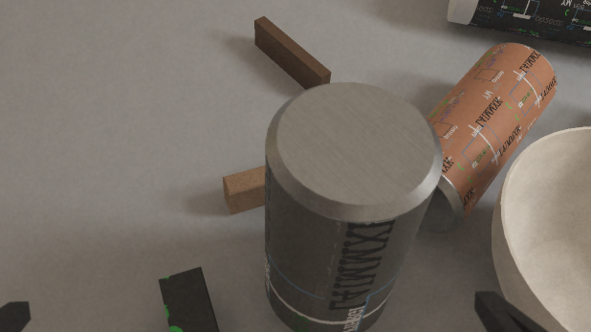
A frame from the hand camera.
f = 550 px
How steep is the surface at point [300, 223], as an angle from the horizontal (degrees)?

90 deg

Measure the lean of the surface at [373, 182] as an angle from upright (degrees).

90 deg

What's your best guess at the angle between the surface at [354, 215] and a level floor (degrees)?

46 deg

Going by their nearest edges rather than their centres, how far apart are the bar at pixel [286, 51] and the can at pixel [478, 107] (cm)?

7 cm

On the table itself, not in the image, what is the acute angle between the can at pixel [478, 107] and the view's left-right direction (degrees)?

51 deg

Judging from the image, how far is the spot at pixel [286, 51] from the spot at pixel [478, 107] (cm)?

14 cm

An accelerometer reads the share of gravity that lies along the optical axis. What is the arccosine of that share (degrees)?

37 deg

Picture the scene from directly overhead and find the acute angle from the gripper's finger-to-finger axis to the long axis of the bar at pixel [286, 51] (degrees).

51 deg

